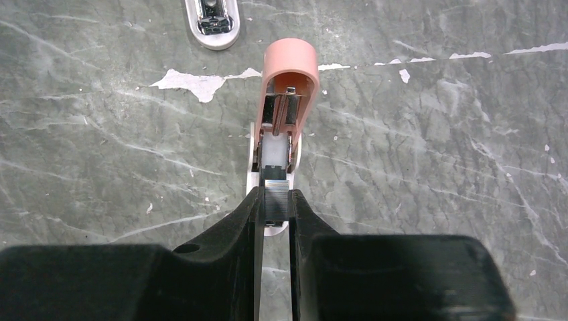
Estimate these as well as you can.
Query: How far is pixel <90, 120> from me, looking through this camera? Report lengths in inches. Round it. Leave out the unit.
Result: 6
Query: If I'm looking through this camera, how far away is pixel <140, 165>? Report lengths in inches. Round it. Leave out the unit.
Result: 7
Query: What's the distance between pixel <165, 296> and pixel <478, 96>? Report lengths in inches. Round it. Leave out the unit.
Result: 9
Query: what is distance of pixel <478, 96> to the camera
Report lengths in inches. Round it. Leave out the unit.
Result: 8
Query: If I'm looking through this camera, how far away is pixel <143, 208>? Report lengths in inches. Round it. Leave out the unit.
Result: 7
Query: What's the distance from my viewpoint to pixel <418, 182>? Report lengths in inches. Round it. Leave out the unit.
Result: 8
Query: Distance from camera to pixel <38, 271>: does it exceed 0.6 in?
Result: yep
